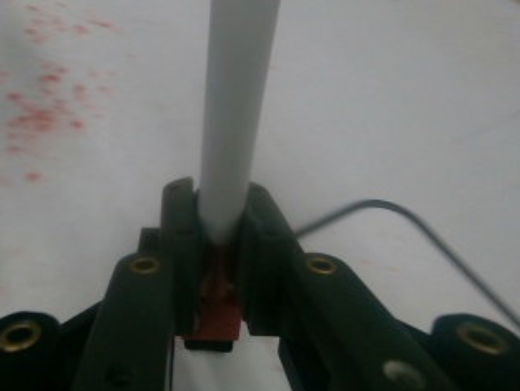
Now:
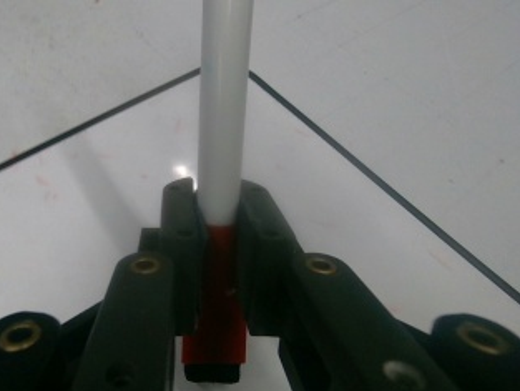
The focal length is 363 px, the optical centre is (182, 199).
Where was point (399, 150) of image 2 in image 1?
out of view
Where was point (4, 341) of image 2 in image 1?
on the gripper
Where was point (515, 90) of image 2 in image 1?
out of view
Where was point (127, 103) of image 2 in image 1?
hidden
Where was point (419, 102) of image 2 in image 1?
out of view
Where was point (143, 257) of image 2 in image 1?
on the gripper
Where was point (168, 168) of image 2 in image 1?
hidden
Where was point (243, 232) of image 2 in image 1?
on the gripper
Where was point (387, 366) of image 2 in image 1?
on the gripper
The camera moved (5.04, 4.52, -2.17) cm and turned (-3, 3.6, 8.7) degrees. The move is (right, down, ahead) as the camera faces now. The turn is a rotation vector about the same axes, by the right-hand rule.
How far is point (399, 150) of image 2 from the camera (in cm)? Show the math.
Match in image 1: out of view, so can't triangulate
Depth ≈ 15.2 cm
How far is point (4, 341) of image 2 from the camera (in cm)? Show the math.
Match in image 1: it moves with the camera, so can't triangulate
Depth ≈ 5.7 cm
